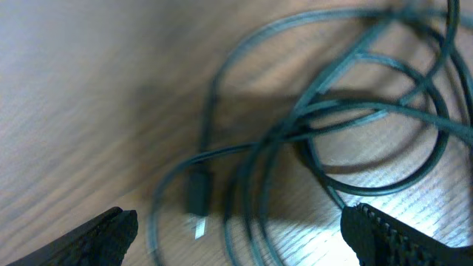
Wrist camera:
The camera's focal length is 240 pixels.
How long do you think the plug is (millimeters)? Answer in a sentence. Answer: It comes to about 44 mm.
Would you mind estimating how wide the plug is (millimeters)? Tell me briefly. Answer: Maybe 13 mm.
